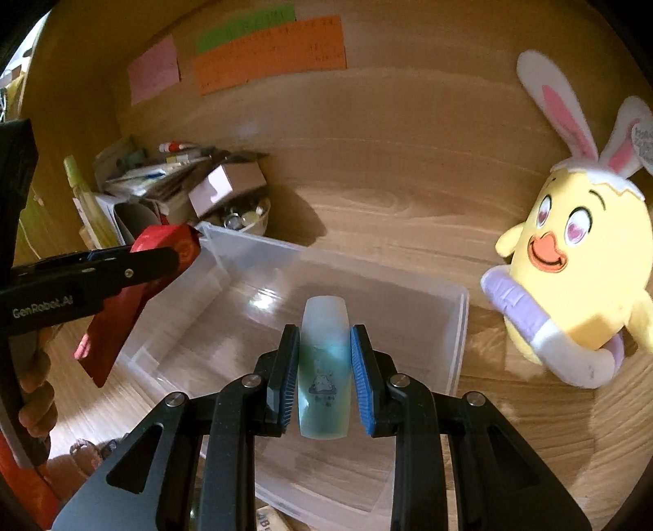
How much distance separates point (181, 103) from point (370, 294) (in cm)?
36.7

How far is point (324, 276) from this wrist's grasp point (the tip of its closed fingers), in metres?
0.082

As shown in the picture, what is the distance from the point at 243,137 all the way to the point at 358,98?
0.157 metres

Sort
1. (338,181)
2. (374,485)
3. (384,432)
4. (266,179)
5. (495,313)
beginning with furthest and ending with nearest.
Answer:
1. (266,179)
2. (338,181)
3. (495,313)
4. (374,485)
5. (384,432)

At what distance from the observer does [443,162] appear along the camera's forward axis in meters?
0.220

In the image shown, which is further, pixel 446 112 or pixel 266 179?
pixel 266 179

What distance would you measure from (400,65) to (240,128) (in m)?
0.207

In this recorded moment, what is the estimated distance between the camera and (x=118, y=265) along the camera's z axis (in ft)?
0.324

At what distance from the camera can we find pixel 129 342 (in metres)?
0.182

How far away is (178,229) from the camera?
15.0cm

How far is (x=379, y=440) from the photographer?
147mm

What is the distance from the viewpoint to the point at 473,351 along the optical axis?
0.191 metres

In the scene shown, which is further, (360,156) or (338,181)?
(338,181)

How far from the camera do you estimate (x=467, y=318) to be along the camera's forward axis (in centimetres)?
13.7

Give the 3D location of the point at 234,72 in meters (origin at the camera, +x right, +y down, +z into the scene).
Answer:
(-0.106, -0.239, 0.220)

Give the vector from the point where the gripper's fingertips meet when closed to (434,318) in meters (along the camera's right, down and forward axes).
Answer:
(0.086, 0.000, 0.050)

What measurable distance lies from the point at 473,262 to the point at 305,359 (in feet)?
0.856

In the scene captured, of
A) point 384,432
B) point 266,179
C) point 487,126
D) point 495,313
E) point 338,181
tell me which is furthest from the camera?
point 266,179

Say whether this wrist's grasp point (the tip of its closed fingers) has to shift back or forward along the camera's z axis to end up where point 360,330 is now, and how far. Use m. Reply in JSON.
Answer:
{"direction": "back", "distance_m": 0.018}

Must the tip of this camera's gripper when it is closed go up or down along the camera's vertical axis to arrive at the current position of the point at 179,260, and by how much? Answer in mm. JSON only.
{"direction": "up", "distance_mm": 43}

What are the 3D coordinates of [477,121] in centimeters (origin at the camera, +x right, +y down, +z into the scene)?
(14.9, -14.4, 17.5)

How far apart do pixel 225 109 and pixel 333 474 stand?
391mm

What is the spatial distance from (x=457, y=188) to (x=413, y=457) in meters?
0.259

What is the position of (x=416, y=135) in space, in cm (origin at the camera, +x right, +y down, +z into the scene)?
(9.5, -13.6, 21.3)

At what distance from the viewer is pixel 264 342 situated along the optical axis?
22.3 cm

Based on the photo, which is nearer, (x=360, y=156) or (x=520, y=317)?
(x=520, y=317)

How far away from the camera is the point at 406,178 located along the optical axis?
0.815ft
